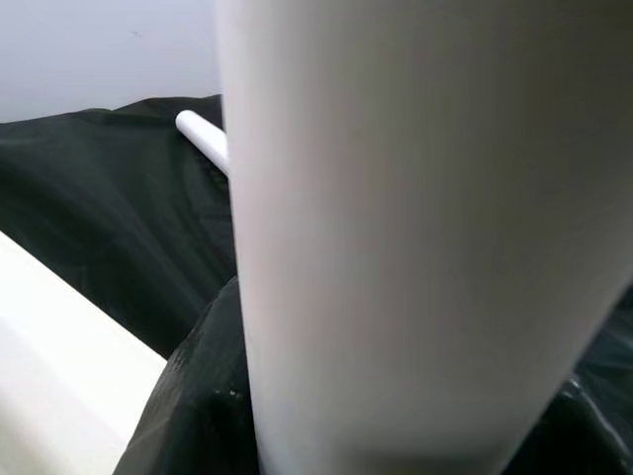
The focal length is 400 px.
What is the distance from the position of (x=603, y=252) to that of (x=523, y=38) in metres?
0.028

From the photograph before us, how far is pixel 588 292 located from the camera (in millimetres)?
51

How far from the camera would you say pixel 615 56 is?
0.122ft

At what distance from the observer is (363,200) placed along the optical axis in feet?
0.148

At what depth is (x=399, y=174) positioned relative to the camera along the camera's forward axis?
4.3 cm

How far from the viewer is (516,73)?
38mm

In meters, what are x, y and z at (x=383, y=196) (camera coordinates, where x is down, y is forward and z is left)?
(-0.004, 0.044, -0.007)

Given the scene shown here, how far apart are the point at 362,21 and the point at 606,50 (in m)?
0.023

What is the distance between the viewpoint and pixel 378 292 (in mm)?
49

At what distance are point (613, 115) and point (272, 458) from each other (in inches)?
2.48

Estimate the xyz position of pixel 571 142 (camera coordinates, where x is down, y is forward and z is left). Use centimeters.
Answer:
(-0.9, 4.0, -2.6)

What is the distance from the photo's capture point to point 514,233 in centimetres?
4.4

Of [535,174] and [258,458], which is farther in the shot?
[258,458]

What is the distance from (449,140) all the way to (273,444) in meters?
0.050

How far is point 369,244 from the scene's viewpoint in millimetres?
47

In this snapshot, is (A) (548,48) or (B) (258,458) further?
(B) (258,458)

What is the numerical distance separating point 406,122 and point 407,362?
0.032 meters

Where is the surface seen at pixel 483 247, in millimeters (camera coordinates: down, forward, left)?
(2, 45, -19)

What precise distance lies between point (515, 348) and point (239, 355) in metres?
0.039

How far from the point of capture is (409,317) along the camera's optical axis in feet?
0.164
